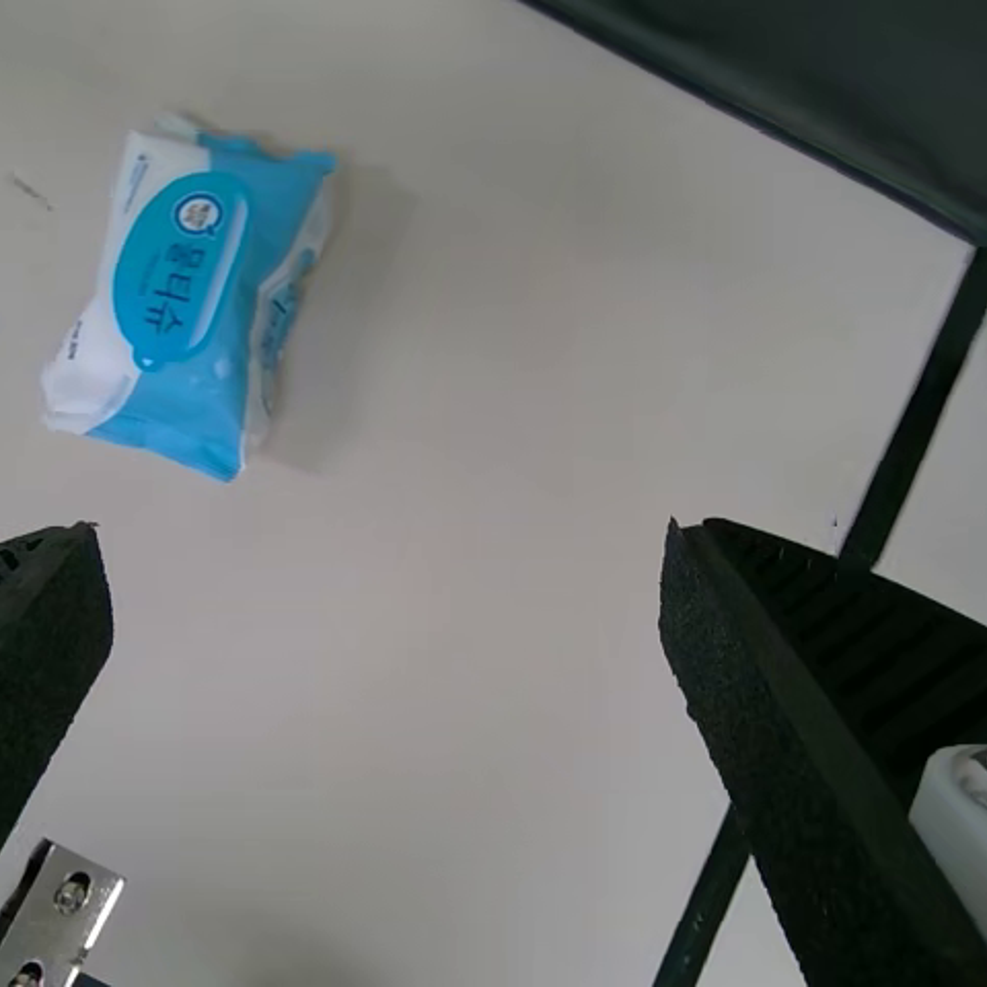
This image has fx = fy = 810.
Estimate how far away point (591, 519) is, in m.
0.366
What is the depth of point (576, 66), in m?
0.388
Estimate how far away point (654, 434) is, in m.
0.373
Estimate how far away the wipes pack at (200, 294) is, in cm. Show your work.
Real size ≈ 7.9 cm
Edges: (100, 263), (290, 323)
Size in the image = √((290 - 100)² + (323 - 263)²) = 199 px
Distance from the camera = focal length · real size / size in the image = 810 · 7.9 / 199 = 32.2 cm
